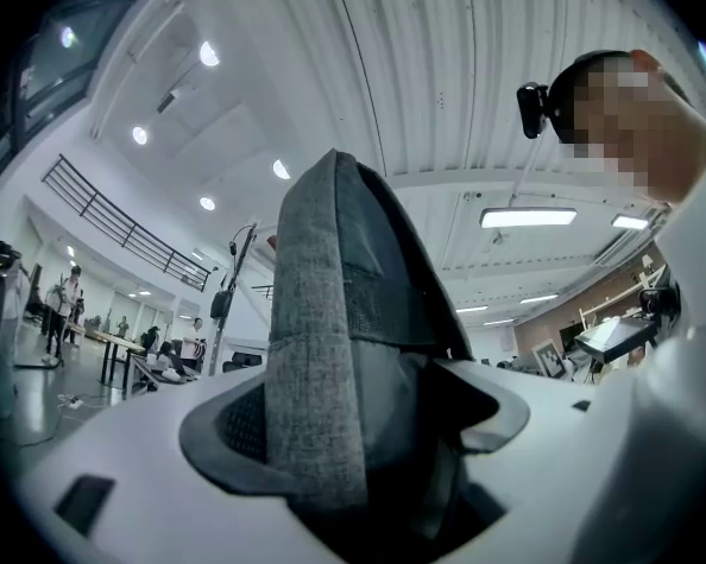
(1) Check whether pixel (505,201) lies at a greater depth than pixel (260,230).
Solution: Yes.
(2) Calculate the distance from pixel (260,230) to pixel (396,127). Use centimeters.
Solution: About 117.7cm.
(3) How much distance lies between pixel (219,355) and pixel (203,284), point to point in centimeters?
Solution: About 453.6cm.
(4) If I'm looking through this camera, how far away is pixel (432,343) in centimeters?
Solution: About 10.0cm.
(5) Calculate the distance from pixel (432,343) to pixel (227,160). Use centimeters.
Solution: About 235.8cm.
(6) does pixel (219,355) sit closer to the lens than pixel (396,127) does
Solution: Yes.
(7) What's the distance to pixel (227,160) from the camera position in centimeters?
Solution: About 147.8cm.
